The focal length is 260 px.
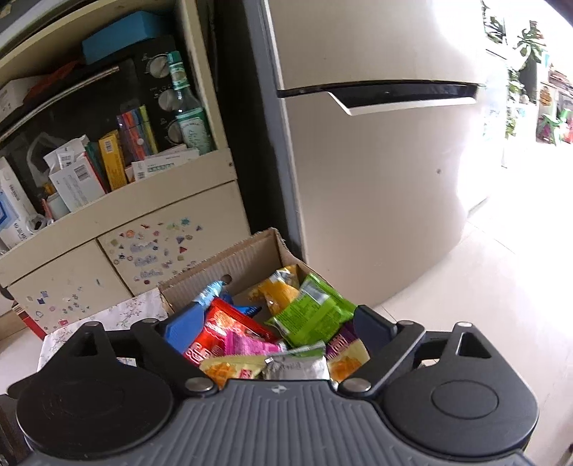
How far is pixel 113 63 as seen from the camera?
12.37 inches

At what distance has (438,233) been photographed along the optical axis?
0.643m

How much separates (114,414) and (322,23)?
406 millimetres

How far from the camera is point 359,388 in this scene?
5.5cm

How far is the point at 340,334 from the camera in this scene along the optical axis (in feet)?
0.931

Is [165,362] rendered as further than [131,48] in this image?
No

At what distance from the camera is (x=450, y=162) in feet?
1.679

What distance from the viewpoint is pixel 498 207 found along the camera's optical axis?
955 mm

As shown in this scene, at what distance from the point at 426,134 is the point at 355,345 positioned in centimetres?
42.6

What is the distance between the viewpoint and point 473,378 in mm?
49

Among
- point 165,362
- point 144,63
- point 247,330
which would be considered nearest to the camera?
point 165,362

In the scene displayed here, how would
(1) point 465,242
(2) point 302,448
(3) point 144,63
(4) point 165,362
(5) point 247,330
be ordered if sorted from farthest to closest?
(1) point 465,242 → (3) point 144,63 → (5) point 247,330 → (4) point 165,362 → (2) point 302,448

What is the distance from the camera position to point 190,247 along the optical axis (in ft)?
1.555

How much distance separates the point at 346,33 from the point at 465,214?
0.670 m

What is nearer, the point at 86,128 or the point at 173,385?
the point at 173,385

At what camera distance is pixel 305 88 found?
0.309 m

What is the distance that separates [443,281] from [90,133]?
98.6cm

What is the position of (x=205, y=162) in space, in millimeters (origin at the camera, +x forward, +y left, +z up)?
(408, 118, 133)

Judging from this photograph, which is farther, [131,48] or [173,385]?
[131,48]

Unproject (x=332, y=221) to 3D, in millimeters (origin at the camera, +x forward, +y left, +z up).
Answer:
(449, -93, 40)

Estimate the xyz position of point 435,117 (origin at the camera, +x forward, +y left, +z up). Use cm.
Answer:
(41.9, -31.3, 25.5)

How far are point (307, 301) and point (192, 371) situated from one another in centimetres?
23.9

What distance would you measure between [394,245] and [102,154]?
0.607m
